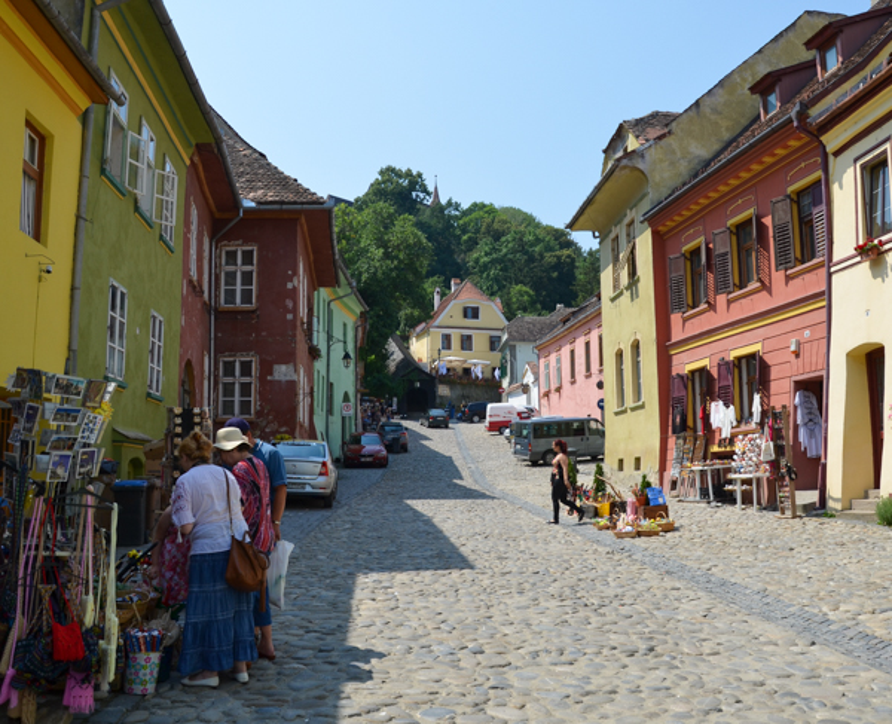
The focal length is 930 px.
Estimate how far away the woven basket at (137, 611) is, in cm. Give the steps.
Edges: (116, 600), (158, 600)
Actual size ≈ 27.3 cm
Size in the image = 158 - 116 = 42 px
Distance = focal length * actual size / size in the image = 930 * 27.3 / 42 = 604.5 cm
